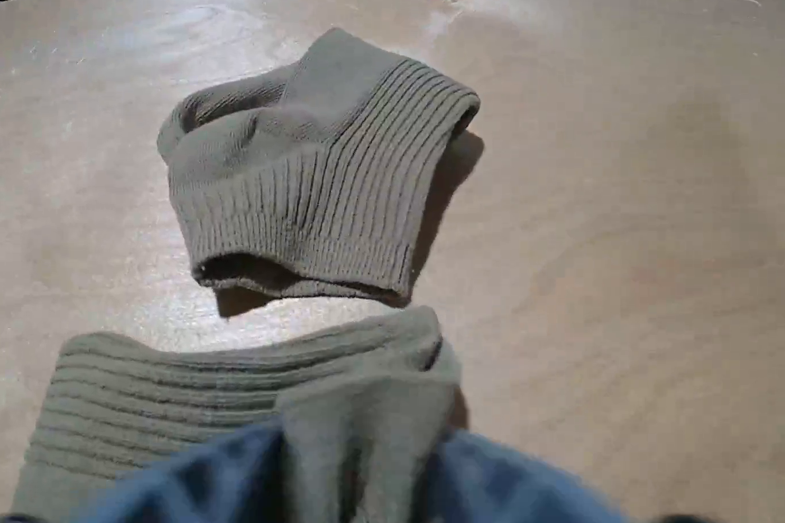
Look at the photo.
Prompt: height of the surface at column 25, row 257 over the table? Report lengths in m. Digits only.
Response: 0.000

